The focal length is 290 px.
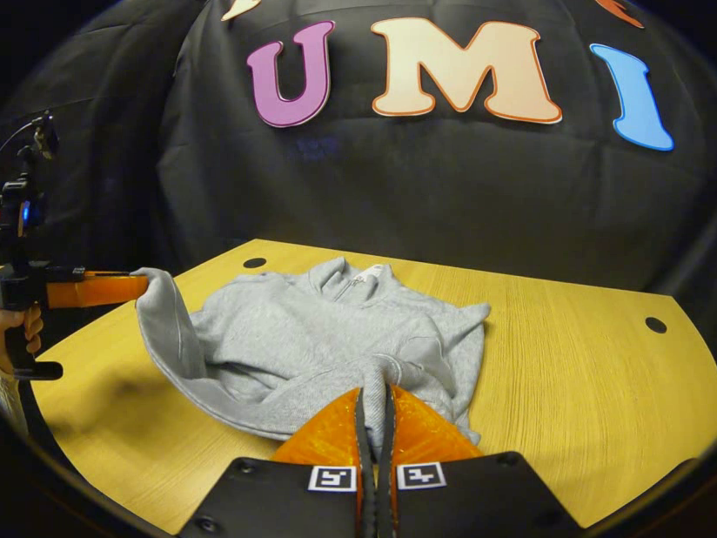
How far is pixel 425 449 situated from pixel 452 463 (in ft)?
0.059

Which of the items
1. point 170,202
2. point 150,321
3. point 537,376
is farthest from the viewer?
point 170,202

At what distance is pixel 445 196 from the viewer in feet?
1.707

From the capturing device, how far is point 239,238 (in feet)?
2.791

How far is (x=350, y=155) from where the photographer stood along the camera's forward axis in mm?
563

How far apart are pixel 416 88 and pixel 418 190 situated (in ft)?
0.798

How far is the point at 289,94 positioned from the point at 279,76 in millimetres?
75

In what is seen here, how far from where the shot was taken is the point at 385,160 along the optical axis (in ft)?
1.762

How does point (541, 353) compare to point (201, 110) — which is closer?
point (541, 353)

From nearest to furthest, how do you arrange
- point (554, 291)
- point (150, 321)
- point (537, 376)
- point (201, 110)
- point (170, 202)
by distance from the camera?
1. point (150, 321)
2. point (537, 376)
3. point (554, 291)
4. point (201, 110)
5. point (170, 202)

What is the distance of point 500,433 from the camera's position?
0.664 feet

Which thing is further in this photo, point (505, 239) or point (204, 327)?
point (505, 239)

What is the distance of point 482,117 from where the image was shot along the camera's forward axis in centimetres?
40.9

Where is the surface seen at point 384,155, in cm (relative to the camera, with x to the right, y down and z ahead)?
(5.0, -26.4, 53.1)

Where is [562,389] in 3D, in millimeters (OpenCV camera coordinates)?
(239, 165, 236)

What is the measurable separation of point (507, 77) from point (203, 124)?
0.854 m

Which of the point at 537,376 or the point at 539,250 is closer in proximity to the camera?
the point at 537,376

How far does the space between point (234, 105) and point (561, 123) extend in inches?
31.59

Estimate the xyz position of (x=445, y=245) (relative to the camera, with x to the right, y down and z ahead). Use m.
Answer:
(0.186, -0.055, 0.575)

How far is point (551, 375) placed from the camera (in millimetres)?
263

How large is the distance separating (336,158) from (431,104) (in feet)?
0.811

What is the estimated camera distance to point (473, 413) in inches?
9.26

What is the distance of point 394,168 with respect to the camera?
0.537 metres
